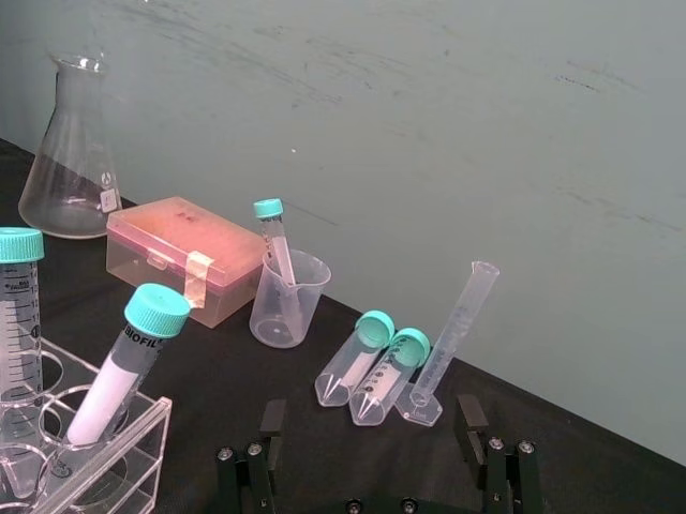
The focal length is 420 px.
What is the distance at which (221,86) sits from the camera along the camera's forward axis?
0.685 m

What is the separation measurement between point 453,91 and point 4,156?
1.824 ft

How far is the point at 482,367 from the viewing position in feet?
2.251

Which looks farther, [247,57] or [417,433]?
[247,57]

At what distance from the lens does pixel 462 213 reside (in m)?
0.619

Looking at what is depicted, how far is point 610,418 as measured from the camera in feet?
2.083

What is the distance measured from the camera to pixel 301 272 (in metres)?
0.363

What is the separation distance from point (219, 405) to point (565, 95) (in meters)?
0.535

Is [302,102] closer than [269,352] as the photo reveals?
No

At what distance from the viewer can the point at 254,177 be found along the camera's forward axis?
2.364ft

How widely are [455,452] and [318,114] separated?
514mm

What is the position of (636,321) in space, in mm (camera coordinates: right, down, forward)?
(402, 81, 582)

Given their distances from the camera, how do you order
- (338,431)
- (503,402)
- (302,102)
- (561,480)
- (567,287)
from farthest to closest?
(302,102) → (567,287) → (503,402) → (561,480) → (338,431)

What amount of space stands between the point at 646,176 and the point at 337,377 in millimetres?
479

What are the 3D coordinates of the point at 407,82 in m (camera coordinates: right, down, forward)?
(0.085, -0.253, 0.588)

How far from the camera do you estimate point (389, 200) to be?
65.1cm

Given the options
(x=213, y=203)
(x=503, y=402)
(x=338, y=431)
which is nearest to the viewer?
(x=338, y=431)

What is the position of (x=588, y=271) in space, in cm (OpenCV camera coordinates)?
(33.6, 1.1, 58.4)

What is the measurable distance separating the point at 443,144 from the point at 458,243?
0.148 m

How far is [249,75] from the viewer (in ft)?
2.176

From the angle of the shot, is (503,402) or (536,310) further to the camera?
(536,310)

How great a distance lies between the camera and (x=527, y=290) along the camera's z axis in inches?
24.46

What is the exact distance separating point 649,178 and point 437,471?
0.468m
